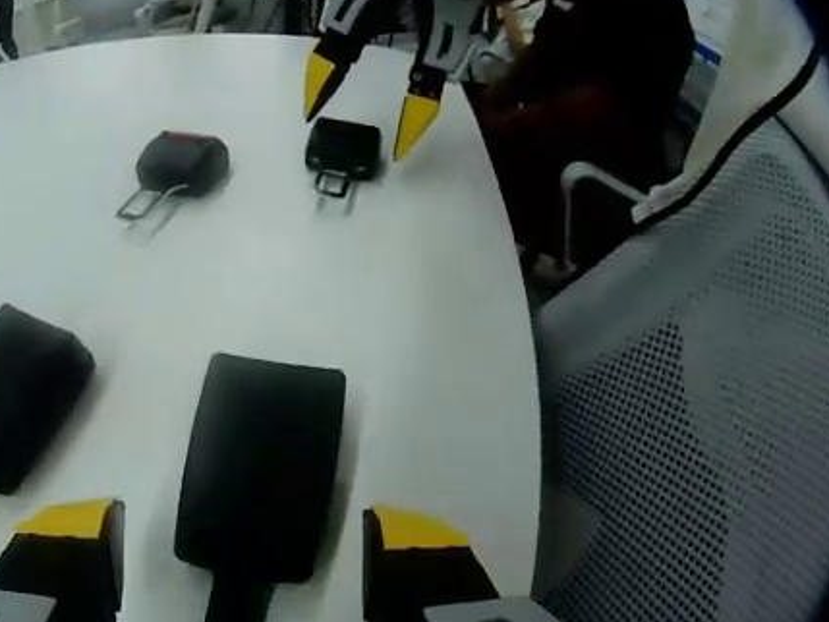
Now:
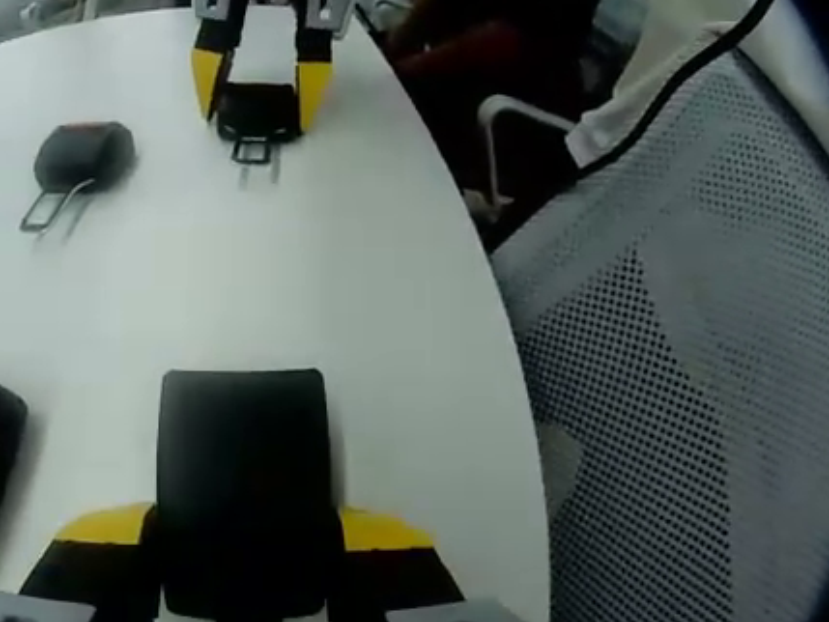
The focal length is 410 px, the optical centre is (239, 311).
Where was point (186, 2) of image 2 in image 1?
[295, 30]
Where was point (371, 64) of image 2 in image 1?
[459, 117]
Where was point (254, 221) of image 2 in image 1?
[325, 245]
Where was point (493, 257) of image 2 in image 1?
[540, 310]
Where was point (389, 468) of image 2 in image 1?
[399, 480]
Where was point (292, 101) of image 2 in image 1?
[376, 142]
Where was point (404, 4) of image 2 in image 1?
[506, 58]
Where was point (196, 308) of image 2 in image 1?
[260, 310]
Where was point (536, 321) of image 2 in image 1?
[568, 380]
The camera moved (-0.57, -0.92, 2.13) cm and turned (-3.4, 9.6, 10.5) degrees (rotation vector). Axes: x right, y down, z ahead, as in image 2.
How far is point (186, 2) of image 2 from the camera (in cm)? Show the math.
In image 1: (295, 30)
Lens distortion: too large to triangulate
Estimated depth ≈ 63.2 cm
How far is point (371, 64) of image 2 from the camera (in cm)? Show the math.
In image 1: (459, 117)
Lens distortion: too large to triangulate
Estimated depth ≈ 32.4 cm
